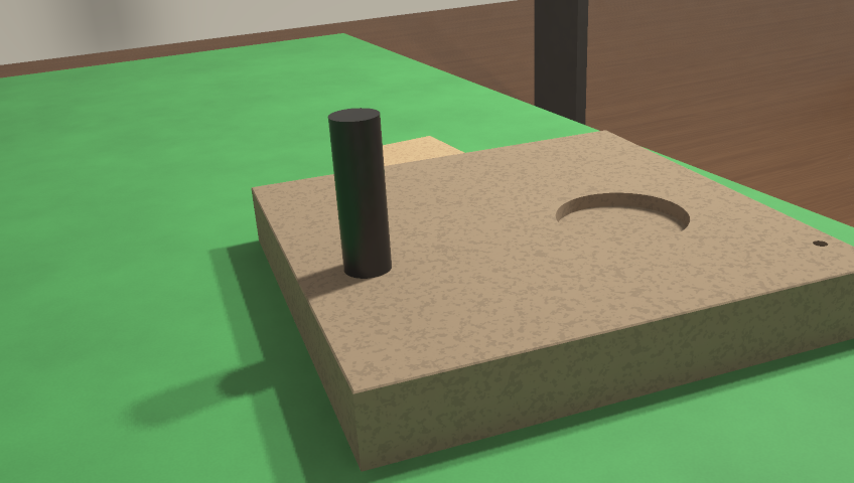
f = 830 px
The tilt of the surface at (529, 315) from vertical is 90 degrees.
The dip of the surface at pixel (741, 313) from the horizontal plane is 90 degrees.
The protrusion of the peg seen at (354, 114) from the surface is 57 millimeters.
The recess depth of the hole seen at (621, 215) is 6 millimeters.
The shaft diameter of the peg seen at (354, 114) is 18 millimeters.
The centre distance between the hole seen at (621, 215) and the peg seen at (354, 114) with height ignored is 107 millimeters.
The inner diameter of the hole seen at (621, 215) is 53 millimeters.
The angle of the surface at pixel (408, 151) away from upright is 90 degrees.
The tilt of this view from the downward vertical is 66 degrees.
